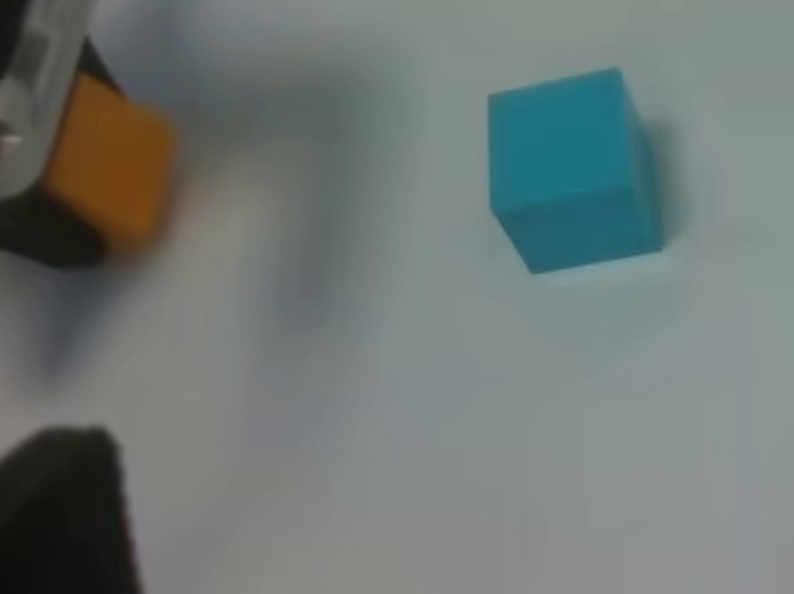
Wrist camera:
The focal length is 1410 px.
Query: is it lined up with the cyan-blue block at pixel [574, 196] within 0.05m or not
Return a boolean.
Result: False
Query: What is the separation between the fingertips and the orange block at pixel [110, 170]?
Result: 0.323m
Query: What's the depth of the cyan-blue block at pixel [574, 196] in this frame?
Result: 0.363m
